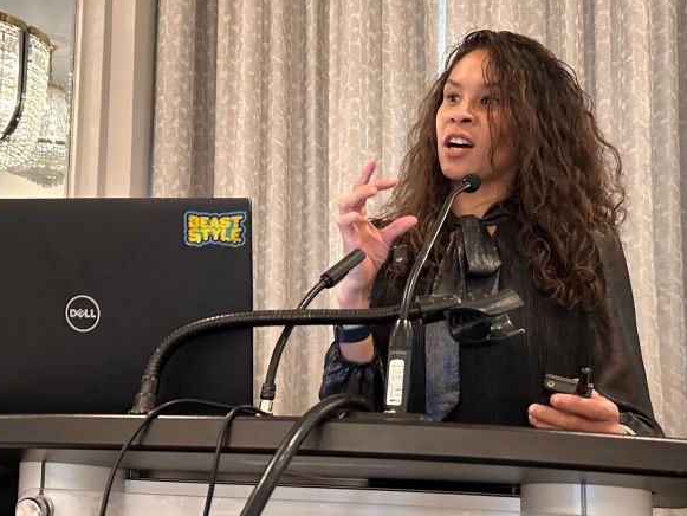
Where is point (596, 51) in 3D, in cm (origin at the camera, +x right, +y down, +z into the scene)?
(61, -50, 217)

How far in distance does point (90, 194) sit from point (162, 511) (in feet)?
5.63

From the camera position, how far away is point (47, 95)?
2.56m

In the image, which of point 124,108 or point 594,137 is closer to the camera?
point 594,137

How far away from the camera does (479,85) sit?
157 cm

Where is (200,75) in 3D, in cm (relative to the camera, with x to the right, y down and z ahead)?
(-40, -52, 264)

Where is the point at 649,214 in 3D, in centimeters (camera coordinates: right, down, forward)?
(70, -10, 205)

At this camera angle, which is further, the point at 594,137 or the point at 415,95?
the point at 415,95

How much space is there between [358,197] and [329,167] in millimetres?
1393

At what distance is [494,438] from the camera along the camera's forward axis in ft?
2.18

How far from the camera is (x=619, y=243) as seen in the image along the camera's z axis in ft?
5.05

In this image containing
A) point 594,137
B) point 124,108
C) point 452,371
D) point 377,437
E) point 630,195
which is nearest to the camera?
point 377,437

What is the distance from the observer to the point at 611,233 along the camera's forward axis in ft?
5.12

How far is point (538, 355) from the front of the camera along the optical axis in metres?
1.42

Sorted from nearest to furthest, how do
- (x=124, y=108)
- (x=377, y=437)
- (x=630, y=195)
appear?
(x=377, y=437) < (x=630, y=195) < (x=124, y=108)

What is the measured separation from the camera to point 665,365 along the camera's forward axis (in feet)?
6.70

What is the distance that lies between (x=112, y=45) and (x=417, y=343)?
1.51 meters

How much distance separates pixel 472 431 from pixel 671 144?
162 centimetres

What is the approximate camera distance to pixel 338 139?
2.38 meters

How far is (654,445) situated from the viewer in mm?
660

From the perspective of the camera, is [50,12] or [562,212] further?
[50,12]

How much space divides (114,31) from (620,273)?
1658mm

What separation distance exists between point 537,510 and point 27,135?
2.12m
